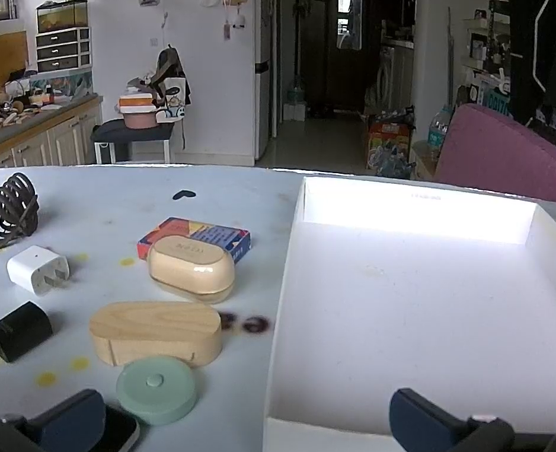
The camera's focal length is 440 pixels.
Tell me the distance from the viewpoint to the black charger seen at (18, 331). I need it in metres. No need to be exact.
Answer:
It's 0.26 metres away.
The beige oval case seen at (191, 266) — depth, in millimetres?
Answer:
Its depth is about 315 millimetres.
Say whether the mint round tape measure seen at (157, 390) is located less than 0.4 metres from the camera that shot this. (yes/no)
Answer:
yes
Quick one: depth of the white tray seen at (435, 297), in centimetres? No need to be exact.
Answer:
Looks like 34 centimetres.
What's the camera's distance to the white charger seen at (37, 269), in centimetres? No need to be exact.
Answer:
About 32 centimetres from the camera.
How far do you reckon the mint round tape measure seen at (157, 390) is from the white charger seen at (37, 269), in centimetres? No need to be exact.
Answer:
Approximately 16 centimetres.
